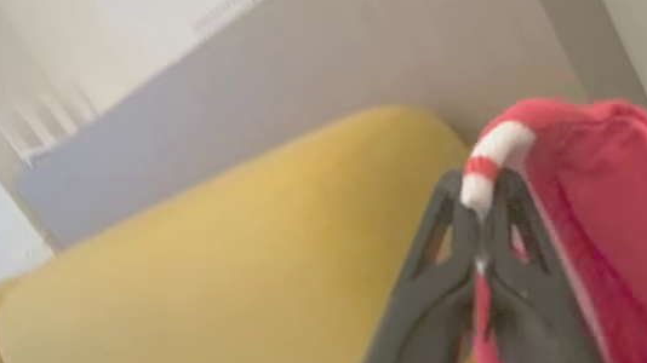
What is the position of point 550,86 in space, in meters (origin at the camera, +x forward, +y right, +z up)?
(0.727, 0.292, 0.124)

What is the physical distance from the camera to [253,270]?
2.464 ft

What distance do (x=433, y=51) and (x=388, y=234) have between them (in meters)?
0.285

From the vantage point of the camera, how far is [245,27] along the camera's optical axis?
3.255ft

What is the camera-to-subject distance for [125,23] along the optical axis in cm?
159.3

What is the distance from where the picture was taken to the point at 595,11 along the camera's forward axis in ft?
2.747

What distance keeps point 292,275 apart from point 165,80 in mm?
602

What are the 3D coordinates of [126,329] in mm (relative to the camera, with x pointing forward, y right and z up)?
(1024, -292, -226)

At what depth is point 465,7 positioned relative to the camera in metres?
0.748

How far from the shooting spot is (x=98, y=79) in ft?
5.752

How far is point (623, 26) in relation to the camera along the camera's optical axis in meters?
0.903

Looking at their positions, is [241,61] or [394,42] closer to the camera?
[394,42]

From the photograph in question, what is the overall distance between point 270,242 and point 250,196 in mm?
75

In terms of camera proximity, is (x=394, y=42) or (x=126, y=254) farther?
(x=126, y=254)

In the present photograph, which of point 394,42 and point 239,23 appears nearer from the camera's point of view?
point 394,42

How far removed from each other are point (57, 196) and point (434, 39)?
3.816 ft

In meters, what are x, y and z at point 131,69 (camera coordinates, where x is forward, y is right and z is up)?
(1.666, -0.479, 0.292)

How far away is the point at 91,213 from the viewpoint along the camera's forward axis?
1581 millimetres

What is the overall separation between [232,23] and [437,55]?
0.369 m

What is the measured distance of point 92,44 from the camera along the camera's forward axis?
169.8cm

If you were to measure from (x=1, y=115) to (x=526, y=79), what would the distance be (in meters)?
1.458
